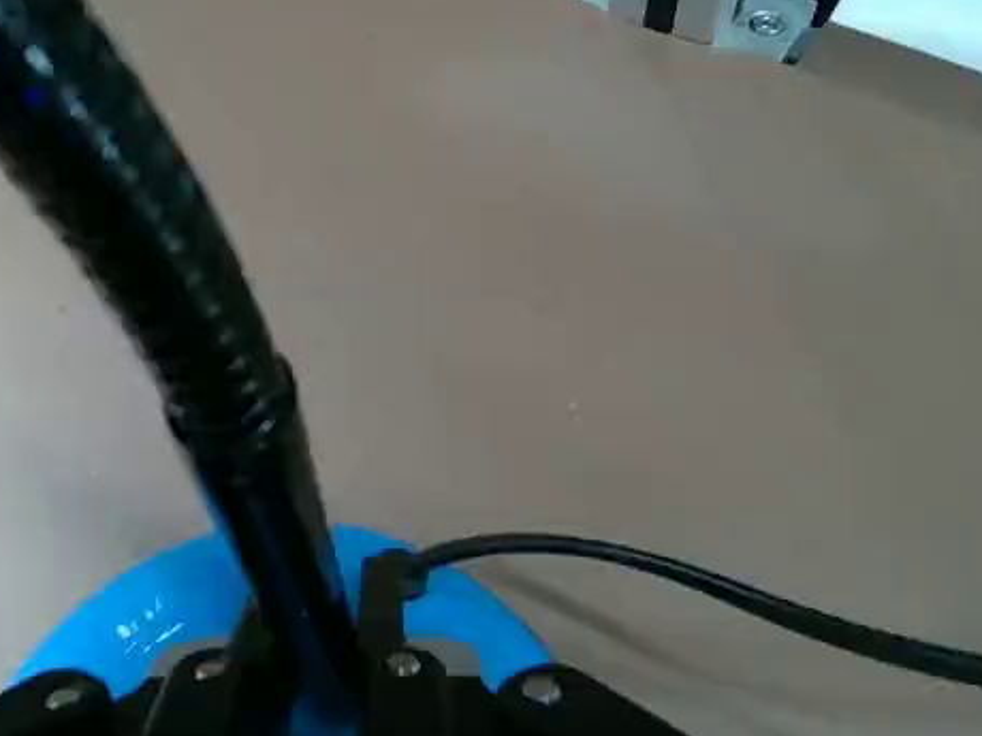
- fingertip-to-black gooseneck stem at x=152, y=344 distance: 11cm
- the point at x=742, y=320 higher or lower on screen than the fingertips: higher
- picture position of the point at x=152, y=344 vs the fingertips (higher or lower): higher
